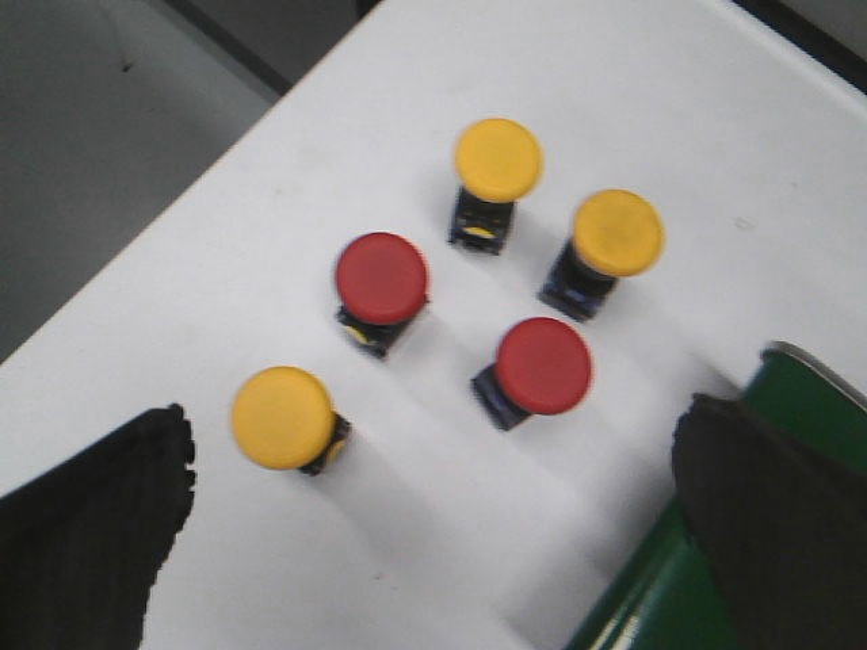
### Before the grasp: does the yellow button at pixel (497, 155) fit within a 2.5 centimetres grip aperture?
no

